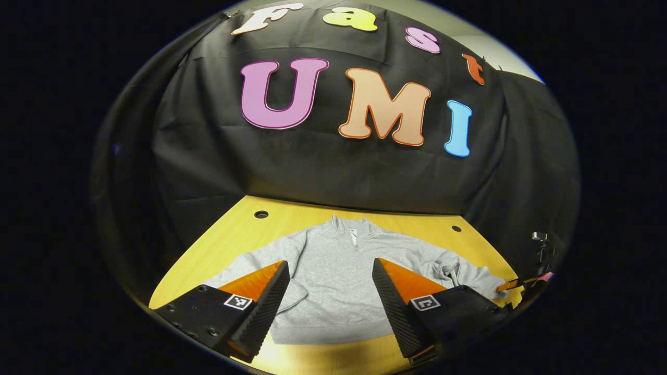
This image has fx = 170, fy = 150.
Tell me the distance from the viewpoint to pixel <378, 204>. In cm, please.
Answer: about 63.6 cm
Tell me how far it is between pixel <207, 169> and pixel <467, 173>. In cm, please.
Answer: about 110.7 cm
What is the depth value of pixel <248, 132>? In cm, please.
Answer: about 50.3 cm
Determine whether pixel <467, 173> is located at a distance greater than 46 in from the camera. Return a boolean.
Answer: false
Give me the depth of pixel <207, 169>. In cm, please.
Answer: about 53.8 cm
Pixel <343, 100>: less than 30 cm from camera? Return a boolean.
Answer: false
